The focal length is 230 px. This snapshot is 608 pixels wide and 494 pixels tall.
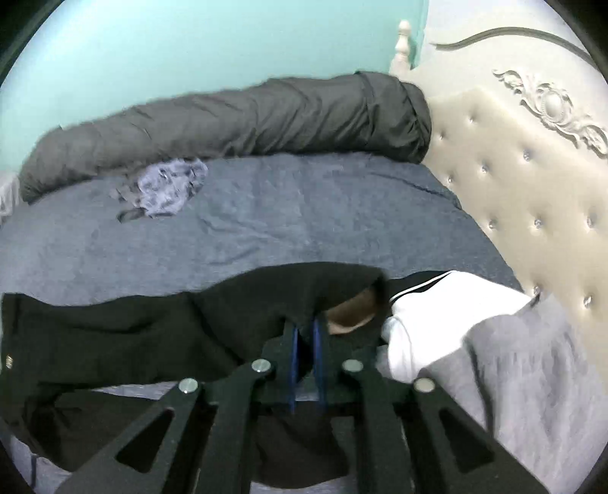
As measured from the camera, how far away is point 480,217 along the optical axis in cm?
44.7

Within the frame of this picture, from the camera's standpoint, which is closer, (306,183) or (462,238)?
(462,238)

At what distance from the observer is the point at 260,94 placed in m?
0.61

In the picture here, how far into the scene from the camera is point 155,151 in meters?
0.58

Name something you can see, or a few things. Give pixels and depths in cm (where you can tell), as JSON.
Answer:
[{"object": "cream tufted headboard", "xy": [532, 182]}, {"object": "crumpled blue-grey garment", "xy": [171, 186], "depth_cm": 52.7}, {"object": "rolled dark grey duvet", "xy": [247, 114], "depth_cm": 59.0}]

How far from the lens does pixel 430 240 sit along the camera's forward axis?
441mm

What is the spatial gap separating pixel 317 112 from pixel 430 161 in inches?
14.89

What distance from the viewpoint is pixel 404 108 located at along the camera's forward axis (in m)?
0.53

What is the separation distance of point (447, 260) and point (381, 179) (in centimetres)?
29.1

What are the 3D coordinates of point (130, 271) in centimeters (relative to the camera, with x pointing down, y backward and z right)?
(1.8, -36.8, -34.1)

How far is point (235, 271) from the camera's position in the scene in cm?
38.9

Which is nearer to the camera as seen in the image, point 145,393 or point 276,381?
point 276,381

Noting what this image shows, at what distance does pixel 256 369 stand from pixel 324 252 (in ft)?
1.17

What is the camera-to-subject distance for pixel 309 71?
0.69 m

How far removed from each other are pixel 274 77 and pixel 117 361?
3.234 feet

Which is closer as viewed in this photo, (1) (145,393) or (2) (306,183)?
(1) (145,393)

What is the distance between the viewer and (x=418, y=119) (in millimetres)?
533

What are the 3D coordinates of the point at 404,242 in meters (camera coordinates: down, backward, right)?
(-0.039, -0.440, 0.202)
